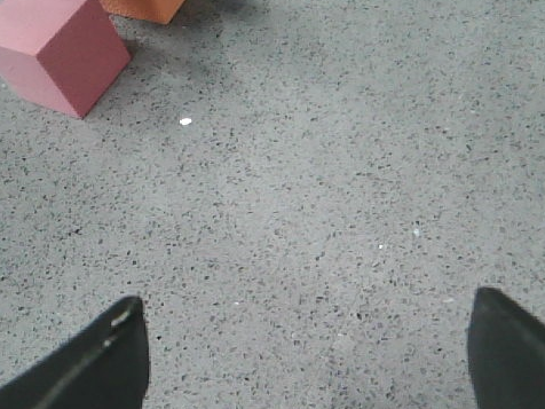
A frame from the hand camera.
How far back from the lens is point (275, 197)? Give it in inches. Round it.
Point (275, 197) lies at roughly 13 in from the camera.
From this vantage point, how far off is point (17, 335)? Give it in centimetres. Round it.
Point (17, 335) has a depth from the camera of 31 cm.
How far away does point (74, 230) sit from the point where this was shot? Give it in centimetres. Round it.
Measured from the camera, point (74, 230) is 34 cm away.
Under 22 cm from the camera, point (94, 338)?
yes
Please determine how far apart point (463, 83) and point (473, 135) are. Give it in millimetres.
A straight line from point (463, 83) to point (473, 135) would be 41 mm long.
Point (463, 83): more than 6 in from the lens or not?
yes
